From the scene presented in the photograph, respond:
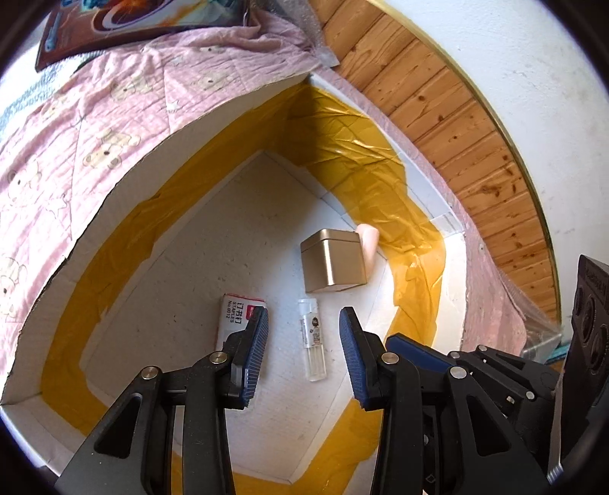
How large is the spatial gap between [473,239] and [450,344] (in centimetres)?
48.7

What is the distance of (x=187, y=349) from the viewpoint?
0.159m

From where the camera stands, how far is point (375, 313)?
25.4cm

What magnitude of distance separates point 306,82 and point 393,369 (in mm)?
204

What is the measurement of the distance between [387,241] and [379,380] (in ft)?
0.717

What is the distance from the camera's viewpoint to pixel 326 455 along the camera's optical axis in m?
0.152

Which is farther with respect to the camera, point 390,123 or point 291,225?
point 390,123

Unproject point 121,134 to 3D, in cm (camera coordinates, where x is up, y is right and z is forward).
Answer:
(12.7, -19.0, 17.3)

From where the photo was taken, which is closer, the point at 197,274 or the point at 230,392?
the point at 230,392

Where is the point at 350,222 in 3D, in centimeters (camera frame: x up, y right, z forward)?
(3.7, 5.9, 27.4)

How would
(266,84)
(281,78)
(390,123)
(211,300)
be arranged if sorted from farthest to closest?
(390,123)
(281,78)
(211,300)
(266,84)

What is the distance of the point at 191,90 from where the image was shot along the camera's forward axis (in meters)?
0.229

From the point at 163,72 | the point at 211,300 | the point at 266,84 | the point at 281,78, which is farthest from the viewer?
the point at 281,78

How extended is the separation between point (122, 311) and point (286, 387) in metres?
0.152

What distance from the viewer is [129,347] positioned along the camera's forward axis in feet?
0.445

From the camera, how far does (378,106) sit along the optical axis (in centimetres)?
45.9

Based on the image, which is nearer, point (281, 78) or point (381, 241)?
point (381, 241)

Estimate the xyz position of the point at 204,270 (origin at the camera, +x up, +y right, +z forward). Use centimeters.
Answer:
(-1.4, -8.0, 18.5)

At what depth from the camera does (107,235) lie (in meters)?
0.081

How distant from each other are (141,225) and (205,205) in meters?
0.095

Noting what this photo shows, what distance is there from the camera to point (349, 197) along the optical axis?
247 mm

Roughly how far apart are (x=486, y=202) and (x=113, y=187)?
691mm

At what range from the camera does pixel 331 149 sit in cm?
20.8
